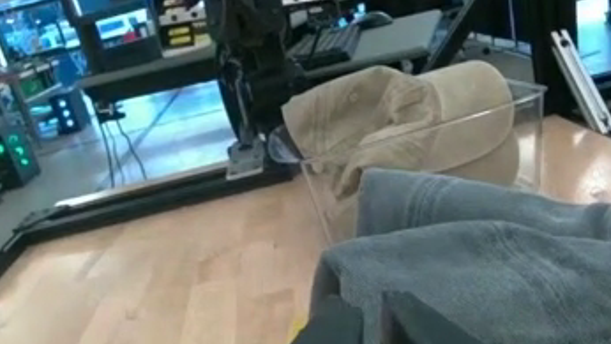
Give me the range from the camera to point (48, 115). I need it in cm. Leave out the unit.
557.6
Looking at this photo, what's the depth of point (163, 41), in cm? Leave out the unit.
127.8
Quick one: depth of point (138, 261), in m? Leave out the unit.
0.636
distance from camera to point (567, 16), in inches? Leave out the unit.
29.3
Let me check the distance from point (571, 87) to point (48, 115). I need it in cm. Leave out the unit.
562.8
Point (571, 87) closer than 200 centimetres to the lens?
yep
